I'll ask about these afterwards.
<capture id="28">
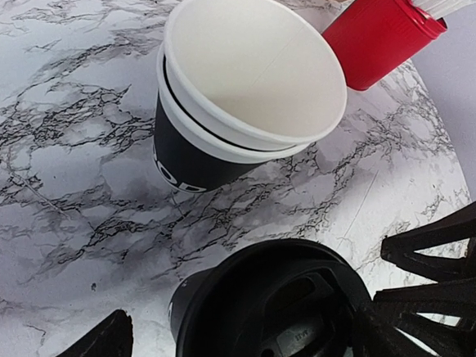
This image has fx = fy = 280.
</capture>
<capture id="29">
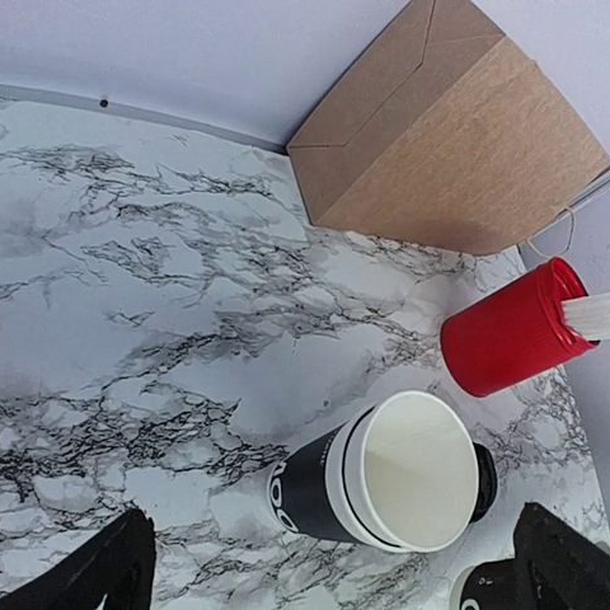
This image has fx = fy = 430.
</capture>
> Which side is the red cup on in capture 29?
right
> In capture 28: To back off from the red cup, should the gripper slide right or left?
left
